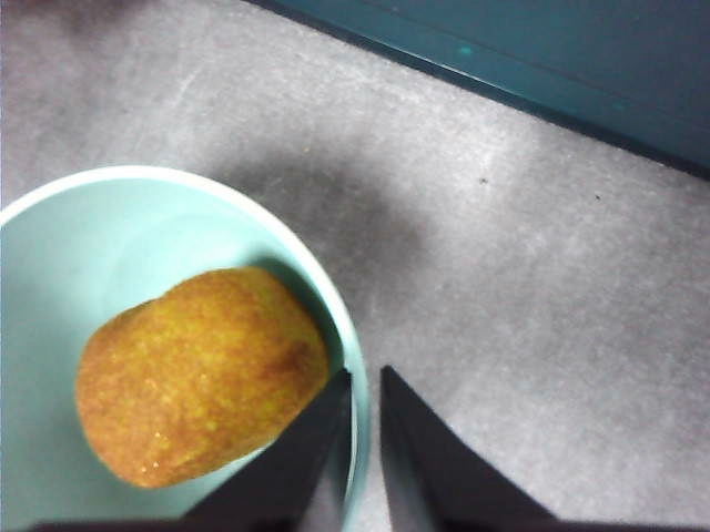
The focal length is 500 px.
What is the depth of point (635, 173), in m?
0.153
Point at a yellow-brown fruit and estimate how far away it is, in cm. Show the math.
Position in the image: (201, 371)
Opposite edges: (84, 435), (309, 318)
Size in pixels = √((309 − 84)² + (435 − 318)²) = 254 px
Real size ≈ 6.7 cm
Distance from the camera = focal length × real size / size in pixels = 500 × 6.7 / 254 = 13.2 cm
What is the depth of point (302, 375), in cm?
13.2
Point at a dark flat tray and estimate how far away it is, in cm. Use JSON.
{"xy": [555, 45], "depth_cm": 15.5}
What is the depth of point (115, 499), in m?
0.147
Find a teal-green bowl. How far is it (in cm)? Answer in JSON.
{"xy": [67, 255], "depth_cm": 14.0}
